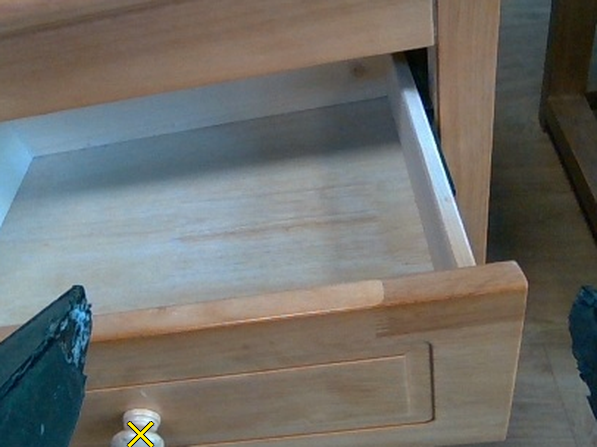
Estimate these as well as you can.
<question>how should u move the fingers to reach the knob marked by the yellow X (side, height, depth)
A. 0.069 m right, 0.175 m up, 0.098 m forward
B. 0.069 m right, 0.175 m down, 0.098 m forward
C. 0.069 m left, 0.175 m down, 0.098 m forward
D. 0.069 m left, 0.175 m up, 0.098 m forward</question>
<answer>C</answer>
